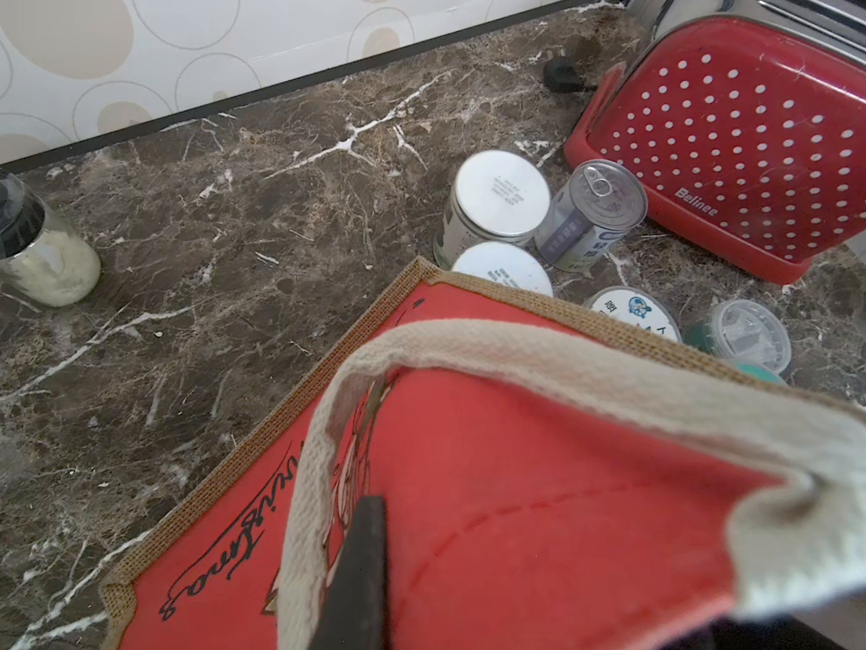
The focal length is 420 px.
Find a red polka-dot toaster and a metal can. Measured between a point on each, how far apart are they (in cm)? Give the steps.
Red polka-dot toaster: pixel (780, 124), depth ≈ 35.4 cm
Metal can: pixel (600, 202), depth ≈ 39.5 cm
Difference across the image ≈ 14.2 cm
Depth difference = 39.5 - 35.4 = 4.1 cm
Straight-line distance = sqrt(difference across the image^2 + depth difference^2) = sqrt(14.2^2 + 4.1^2) = 14.8 cm
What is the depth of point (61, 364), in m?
0.372
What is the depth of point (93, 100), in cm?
46.1
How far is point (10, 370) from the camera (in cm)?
36.5
